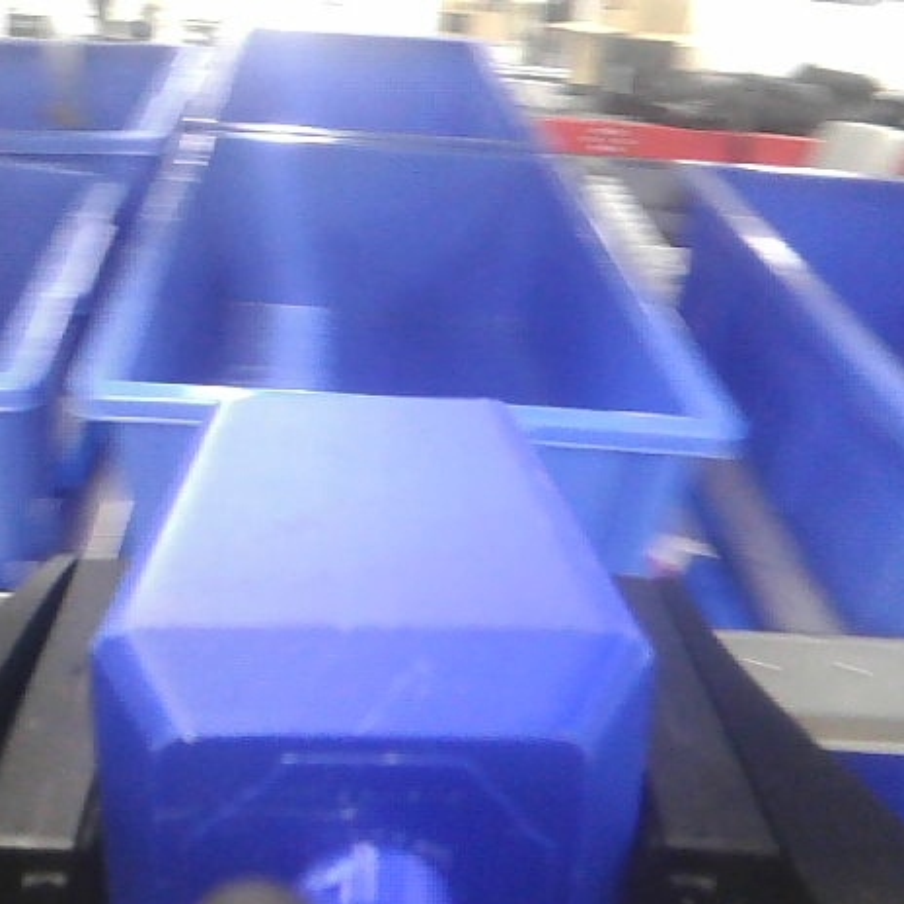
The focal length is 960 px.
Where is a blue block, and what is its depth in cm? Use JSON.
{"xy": [373, 661], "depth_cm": 7.4}
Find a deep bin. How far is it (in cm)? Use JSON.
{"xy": [875, 447], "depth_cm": 58.4}
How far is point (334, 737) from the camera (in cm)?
6.9
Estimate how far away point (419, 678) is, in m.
0.073
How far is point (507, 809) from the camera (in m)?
0.071
